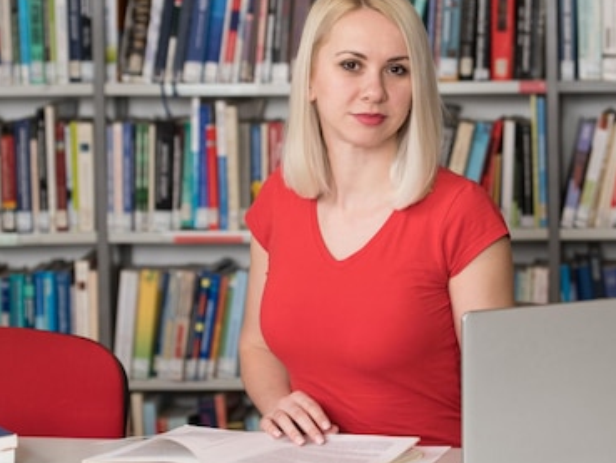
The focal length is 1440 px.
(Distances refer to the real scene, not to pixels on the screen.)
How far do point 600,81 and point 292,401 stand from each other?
1.73 m

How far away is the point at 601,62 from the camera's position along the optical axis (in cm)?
340

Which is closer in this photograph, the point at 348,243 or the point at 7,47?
the point at 348,243

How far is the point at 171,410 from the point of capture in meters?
3.69

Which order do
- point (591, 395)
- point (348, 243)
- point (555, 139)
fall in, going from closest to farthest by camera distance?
point (591, 395)
point (348, 243)
point (555, 139)

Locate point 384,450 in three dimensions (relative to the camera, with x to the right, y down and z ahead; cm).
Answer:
(10, 27, 181)

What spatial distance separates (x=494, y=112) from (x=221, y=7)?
752mm

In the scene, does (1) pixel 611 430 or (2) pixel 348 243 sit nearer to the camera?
(1) pixel 611 430

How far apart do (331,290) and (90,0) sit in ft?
5.00

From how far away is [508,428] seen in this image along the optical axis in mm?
1522

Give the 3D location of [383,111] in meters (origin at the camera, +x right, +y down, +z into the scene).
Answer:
(0.12, -0.19, 2.23)

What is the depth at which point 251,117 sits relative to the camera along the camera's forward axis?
11.9ft

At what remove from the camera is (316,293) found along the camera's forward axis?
221 cm

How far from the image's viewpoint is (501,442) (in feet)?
5.00

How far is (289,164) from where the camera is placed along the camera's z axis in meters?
2.33

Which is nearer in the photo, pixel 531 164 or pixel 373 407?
pixel 373 407

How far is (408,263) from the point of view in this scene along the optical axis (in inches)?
85.8

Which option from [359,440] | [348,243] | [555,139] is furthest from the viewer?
[555,139]

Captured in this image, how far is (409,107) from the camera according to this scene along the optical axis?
2.26m

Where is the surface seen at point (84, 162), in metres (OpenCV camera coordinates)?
(-0.54, -0.17, 3.53)

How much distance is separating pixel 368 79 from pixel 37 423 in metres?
0.73

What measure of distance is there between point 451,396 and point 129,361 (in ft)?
4.95

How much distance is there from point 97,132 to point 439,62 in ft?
2.76
